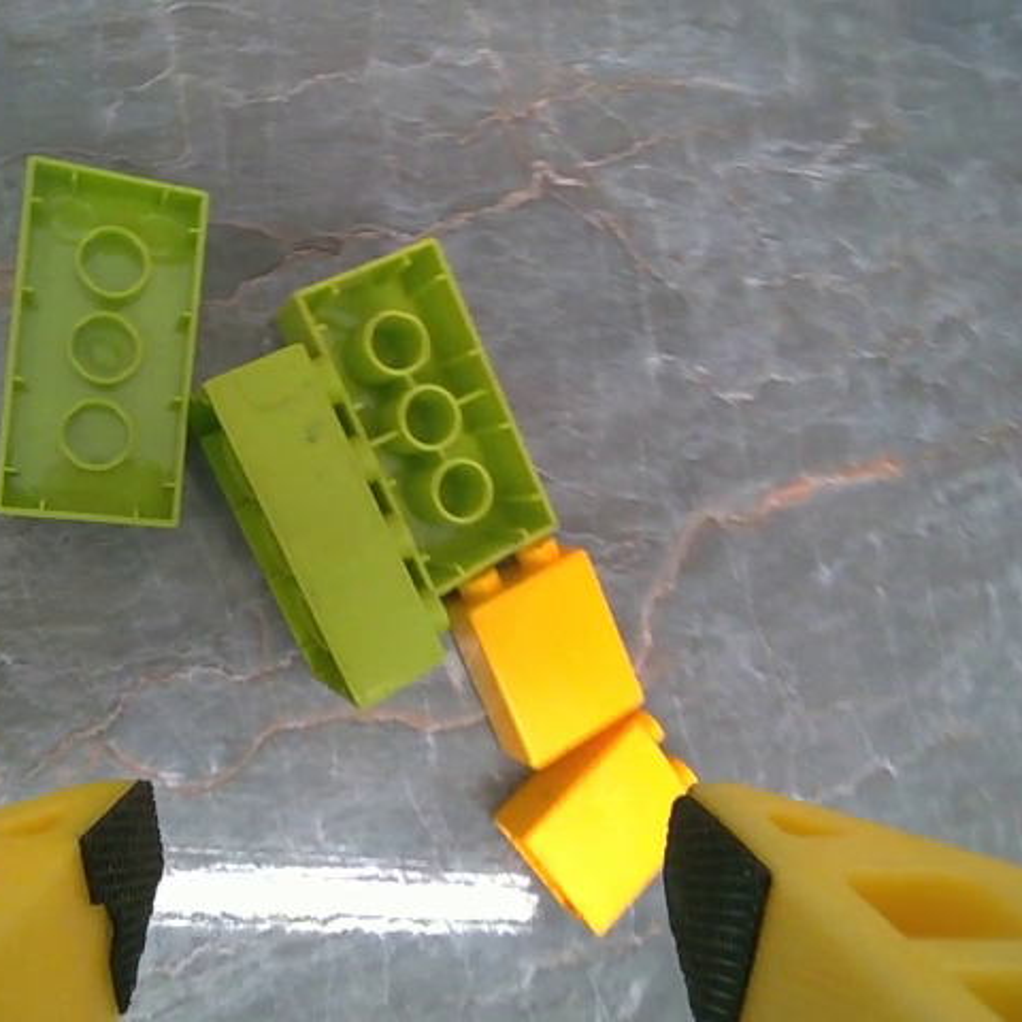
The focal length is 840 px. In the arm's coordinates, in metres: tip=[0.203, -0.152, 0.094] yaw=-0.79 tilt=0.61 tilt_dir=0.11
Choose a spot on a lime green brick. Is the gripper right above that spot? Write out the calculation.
Lime green brick: at (386, 328)
Going straight down, the gripper lands at: (253, 688)
Error right in the image ≈ 0.024 m
Error up in the image ≈ 0.072 m
Image right, in the arm's axes = (cos(yaw), sin(yaw)) = (cos(-0.79), sin(-0.79)) = (0.704, -0.710)
Image up, in the arm's axes = (-sin(yaw), cos(yaw)) = (0.710, 0.704)
Move = error right × image right + error up × image up = 0.024 × (0.704, -0.710) + 0.072 × (0.710, 0.704) = (0.068, 0.034) m
Target = tip + move = (0.203, -0.152) + (0.068, 0.034) = (0.271, -0.118) m
Distance to move = √(0.068² + 0.034²) = 0.076 m
Lined up (within 0.02 m)? 0.076 ≥ 0.02, so no
